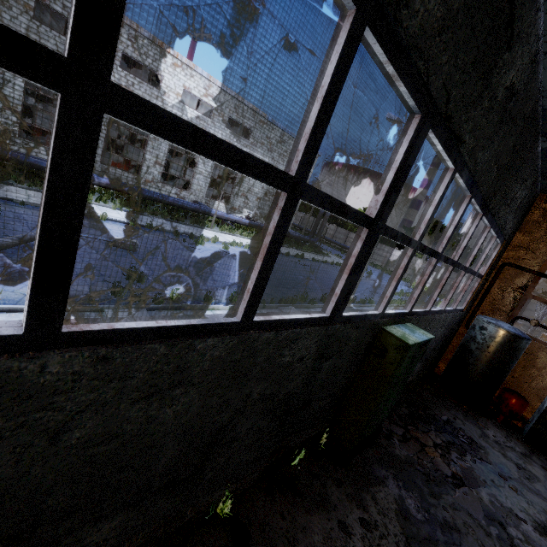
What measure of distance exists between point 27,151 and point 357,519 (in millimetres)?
24885

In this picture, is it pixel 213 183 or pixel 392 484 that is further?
pixel 213 183

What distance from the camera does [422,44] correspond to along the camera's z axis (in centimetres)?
216

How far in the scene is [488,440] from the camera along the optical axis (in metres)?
7.15

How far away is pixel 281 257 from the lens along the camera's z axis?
21531 mm

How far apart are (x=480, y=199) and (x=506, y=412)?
7063 millimetres

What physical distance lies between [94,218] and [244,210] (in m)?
18.7

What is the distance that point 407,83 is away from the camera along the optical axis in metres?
2.31

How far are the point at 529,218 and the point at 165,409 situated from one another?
1167 centimetres

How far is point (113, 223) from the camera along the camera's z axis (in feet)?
44.6

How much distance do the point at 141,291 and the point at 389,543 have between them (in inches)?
302

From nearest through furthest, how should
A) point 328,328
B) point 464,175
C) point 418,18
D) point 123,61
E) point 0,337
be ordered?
point 0,337, point 418,18, point 328,328, point 464,175, point 123,61

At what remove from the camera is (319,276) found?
19953 mm

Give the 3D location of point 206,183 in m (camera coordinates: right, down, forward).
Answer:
(-6.48, -8.71, 26.42)

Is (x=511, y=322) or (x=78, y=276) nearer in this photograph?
(x=78, y=276)

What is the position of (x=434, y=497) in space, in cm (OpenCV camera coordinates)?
(282, 391, 478)

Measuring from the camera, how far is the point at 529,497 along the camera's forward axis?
5.65 meters

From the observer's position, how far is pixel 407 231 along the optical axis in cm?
4309

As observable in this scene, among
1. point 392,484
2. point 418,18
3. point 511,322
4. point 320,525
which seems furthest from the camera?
point 511,322

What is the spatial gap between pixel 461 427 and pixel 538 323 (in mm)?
4001

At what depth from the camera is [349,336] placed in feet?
12.2

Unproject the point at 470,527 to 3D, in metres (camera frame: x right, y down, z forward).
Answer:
(3.21, 4.15, 4.46)
